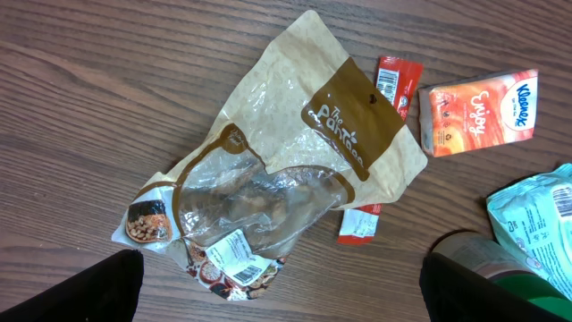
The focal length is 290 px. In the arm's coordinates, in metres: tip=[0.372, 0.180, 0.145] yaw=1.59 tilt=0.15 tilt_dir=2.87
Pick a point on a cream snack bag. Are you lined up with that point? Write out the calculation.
Cream snack bag: at (308, 150)
Going straight down, the gripper lands at: (276, 161)
Error right in the picture ≈ 0.022 m
Error up in the picture ≈ 0.010 m
Picture right, in the arm's axes = (cos(yaw), sin(yaw)) = (cos(1.59), sin(1.59)) = (-0.019, 1.000)
Picture up, in the arm's axes = (-sin(yaw), cos(yaw)) = (-1.000, -0.019)
Move = error right * picture right + error up * picture up = 0.022 * (-0.019, 1.000) + 0.010 * (-1.000, -0.019) = (-0.010, 0.022) m
Goal = tip + move = (0.372, 0.180) + (-0.010, 0.022) = (0.362, 0.202) m
Length of the move = sqrt((-0.010)^2 + 0.022^2) = 0.024 m
Lined up (within 0.02 m)? 0.024 >= 0.02, so no
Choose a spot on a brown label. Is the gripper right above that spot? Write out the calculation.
Brown label: at (349, 113)
Going straight down, the gripper lands at: (276, 161)
Error right in the picture ≈ 0.050 m
Error up in the picture ≈ 0.035 m
Picture right, in the arm's axes = (cos(yaw), sin(yaw)) = (cos(1.59), sin(1.59)) = (-0.019, 1.000)
Picture up, in the arm's axes = (-sin(yaw), cos(yaw)) = (-1.000, -0.019)
Move = error right * picture right + error up * picture up = 0.050 * (-0.019, 1.000) + 0.035 * (-1.000, -0.019) = (-0.036, 0.049) m
Goal = tip + move = (0.372, 0.180) + (-0.036, 0.049) = (0.336, 0.229) m
Length of the move = sqrt((-0.036)^2 + 0.049^2) = 0.061 m
Lined up (within 0.02 m)? 0.061 >= 0.02, so no
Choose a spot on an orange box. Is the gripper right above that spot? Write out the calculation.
Orange box: at (477, 112)
Going straight down, the gripper lands at: (276, 161)
Error right in the picture ≈ 0.144 m
Error up in the picture ≈ 0.036 m
Picture right, in the arm's axes = (cos(yaw), sin(yaw)) = (cos(1.59), sin(1.59)) = (-0.019, 1.000)
Picture up, in the arm's axes = (-sin(yaw), cos(yaw)) = (-1.000, -0.019)
Move = error right * picture right + error up * picture up = 0.144 * (-0.019, 1.000) + 0.036 * (-1.000, -0.019) = (-0.039, 0.143) m
Goal = tip + move = (0.372, 0.180) + (-0.039, 0.143) = (0.333, 0.323) m
Length of the move = sqrt((-0.039)^2 + 0.143^2) = 0.148 m
Lined up (within 0.02 m)? 0.148 >= 0.02, so no
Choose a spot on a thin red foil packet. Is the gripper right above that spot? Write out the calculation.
Thin red foil packet: at (399, 72)
Going straight down, the gripper lands at: (276, 161)
Error right in the picture ≈ 0.092 m
Error up in the picture ≈ 0.063 m
Picture right, in the arm's axes = (cos(yaw), sin(yaw)) = (cos(1.59), sin(1.59)) = (-0.019, 1.000)
Picture up, in the arm's axes = (-sin(yaw), cos(yaw)) = (-1.000, -0.019)
Move = error right * picture right + error up * picture up = 0.092 * (-0.019, 1.000) + 0.063 * (-1.000, -0.019) = (-0.065, 0.091) m
Goal = tip + move = (0.372, 0.180) + (-0.065, 0.091) = (0.307, 0.271) m
Length of the move = sqrt((-0.065)^2 + 0.091^2) = 0.112 m
Lined up (within 0.02 m)? 0.112 >= 0.02, so no
